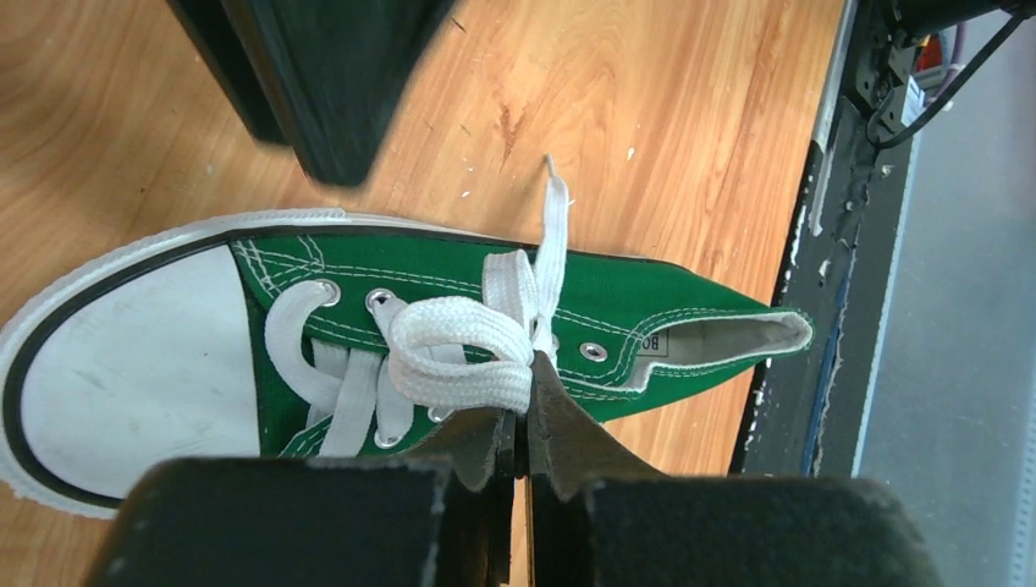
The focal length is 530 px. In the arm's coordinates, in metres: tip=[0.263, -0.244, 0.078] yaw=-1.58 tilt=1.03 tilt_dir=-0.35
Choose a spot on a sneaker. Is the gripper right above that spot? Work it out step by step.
Sneaker: pixel (290, 333)
Going straight down, the gripper lands at: (435, 348)
Gap right in the image: about -0.058 m
Gap up in the image: about 0.006 m
Image right, in the arm's axes = (cos(yaw), sin(yaw)) = (cos(-1.58), sin(-1.58)) = (-0.009, -1.000)
Image up, in the arm's axes = (-sin(yaw), cos(yaw)) = (1.000, -0.009)
Move = gap right * image right + gap up * image up = -0.058 * (-0.009, -1.000) + 0.006 * (1.000, -0.009) = (0.007, 0.058) m
New position = tip + move = (0.263, -0.244) + (0.007, 0.058) = (0.270, -0.186) m
Distance to move = sqrt(0.007^2 + 0.058^2) = 0.058 m
Lined up (within 0.02 m)? 0.058 >= 0.02, so no
